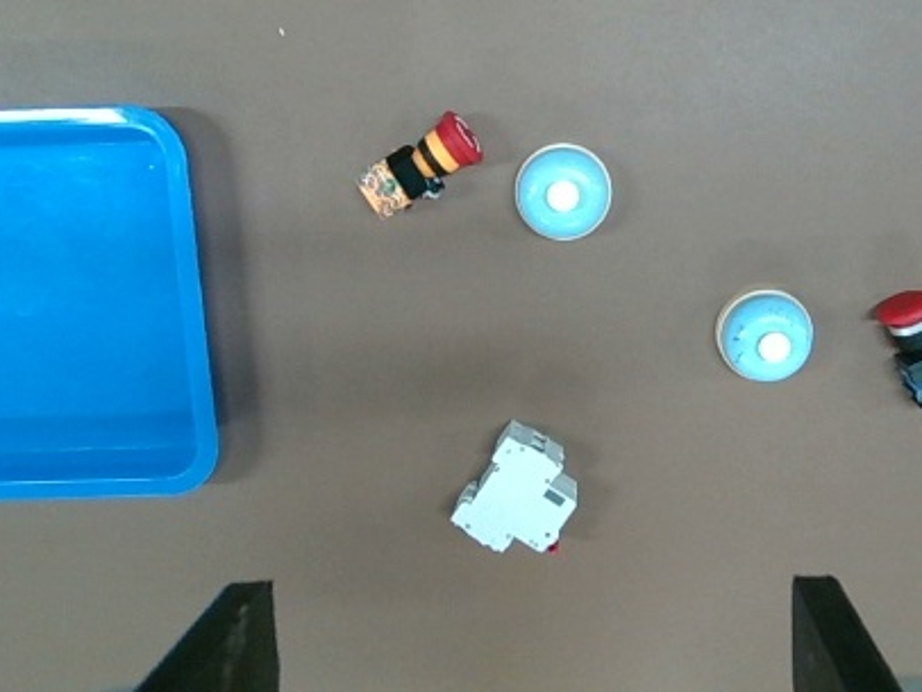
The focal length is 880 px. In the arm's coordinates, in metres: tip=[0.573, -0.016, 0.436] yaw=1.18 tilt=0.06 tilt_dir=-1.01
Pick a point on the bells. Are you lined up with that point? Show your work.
Bells: at (564, 191)
Spot straight below the gripper: (589, 260)
Gap right in the picture ~ -0.015 m
Gap up in the picture ~ 0.049 m
Picture right, in the arm's axes = (cos(yaw), sin(yaw)) = (cos(1.18), sin(1.18)) = (0.381, 0.925)
Picture up, in the arm's axes = (-sin(yaw), cos(yaw)) = (-0.925, 0.381)
Move = gap right * picture right + gap up * picture up = -0.015 * (0.381, 0.925) + 0.049 * (-0.925, 0.381) = (-0.051, 0.005) m
New position = tip + move = (0.573, -0.016) + (-0.051, 0.005) = (0.522, -0.011) m
Distance to move = sqrt((-0.051)**2 + 0.005**2) = 0.051 m
Lined up (within 0.02 m)? 0.051 >= 0.02, so no
